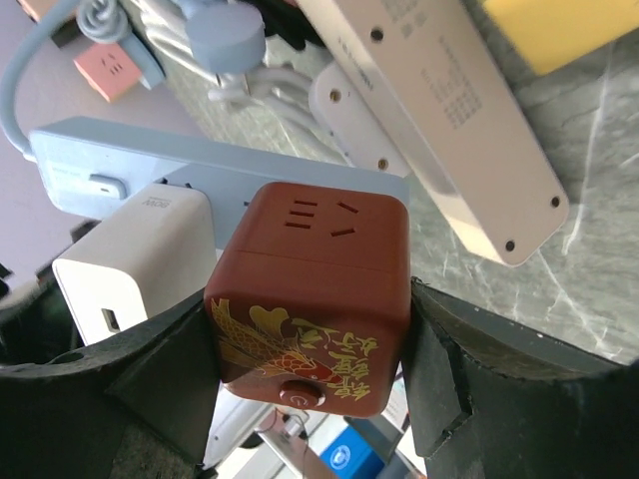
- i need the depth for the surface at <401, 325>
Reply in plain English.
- The surface at <401, 325> is at a depth of 10.0 centimeters.
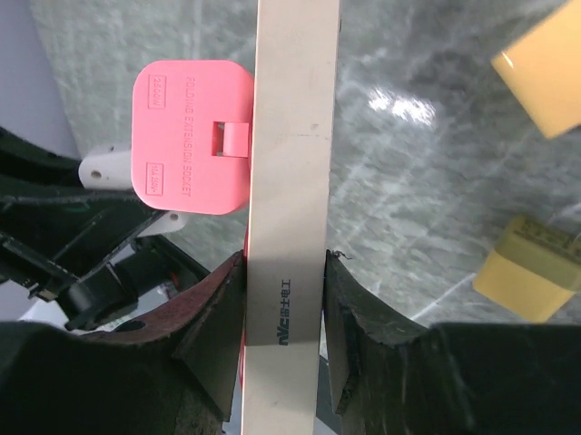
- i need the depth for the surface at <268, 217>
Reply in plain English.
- The surface at <268, 217> is at a depth of 12.7 centimeters.
